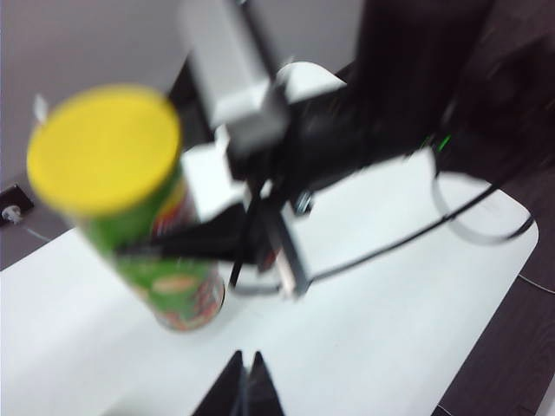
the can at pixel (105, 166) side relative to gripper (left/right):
left
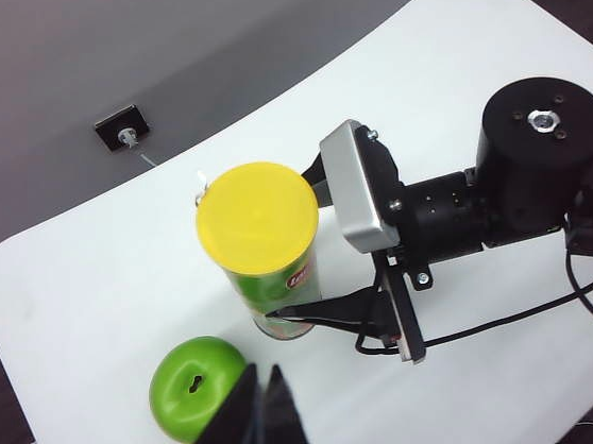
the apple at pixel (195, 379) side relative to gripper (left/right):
left
